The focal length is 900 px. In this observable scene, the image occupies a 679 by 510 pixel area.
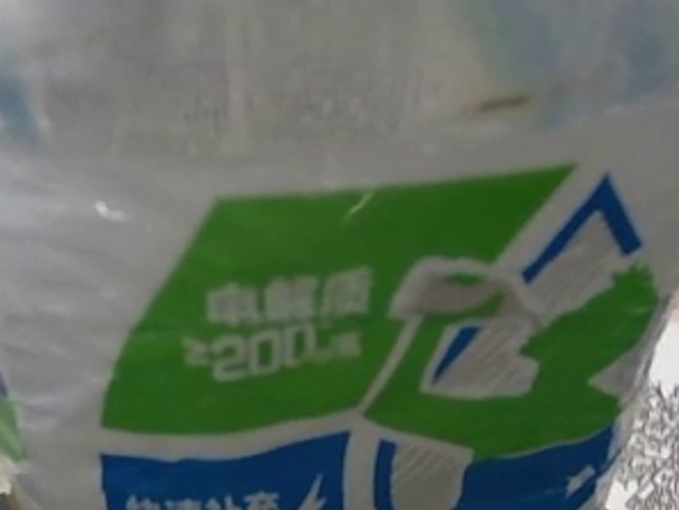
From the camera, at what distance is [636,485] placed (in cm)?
23.9

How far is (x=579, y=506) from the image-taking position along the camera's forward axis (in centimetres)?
6.5

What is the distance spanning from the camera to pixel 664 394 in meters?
0.26

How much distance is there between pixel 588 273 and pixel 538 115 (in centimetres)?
1.1

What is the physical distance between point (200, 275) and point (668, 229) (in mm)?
27

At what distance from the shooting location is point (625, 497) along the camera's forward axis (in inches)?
9.34

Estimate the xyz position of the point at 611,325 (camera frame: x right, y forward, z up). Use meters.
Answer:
(0.016, 0.054, -0.004)

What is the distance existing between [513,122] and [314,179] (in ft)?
0.03

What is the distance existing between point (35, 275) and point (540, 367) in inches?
1.16

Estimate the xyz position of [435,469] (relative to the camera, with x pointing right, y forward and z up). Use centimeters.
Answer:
(0.6, 5.7, -1.4)

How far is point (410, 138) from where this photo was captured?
0.04m

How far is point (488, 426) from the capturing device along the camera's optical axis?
5.6 centimetres

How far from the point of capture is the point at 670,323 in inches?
10.62

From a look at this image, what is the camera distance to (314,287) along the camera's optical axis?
4.5 cm

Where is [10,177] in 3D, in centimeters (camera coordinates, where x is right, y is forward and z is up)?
(-1.5, 4.2, 0.4)

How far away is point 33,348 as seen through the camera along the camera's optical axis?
0.05m
